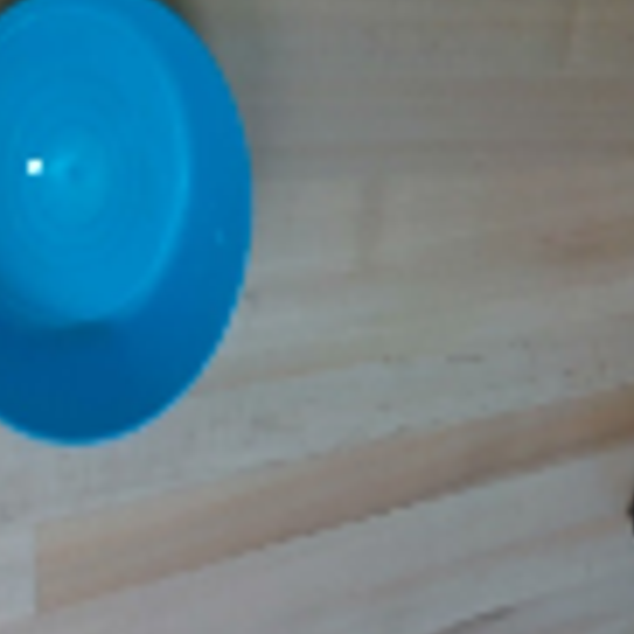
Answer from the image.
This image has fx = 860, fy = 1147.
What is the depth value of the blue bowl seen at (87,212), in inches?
Estimated at 13.9 inches.
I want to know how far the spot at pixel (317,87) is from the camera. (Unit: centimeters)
38.1 centimeters.
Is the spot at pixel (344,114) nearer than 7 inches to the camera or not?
Nope
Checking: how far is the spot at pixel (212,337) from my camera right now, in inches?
Roughly 14.0 inches.
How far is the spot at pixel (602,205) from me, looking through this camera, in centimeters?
That's 47.7 centimeters.
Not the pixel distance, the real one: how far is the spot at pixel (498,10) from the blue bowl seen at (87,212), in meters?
~0.203 meters
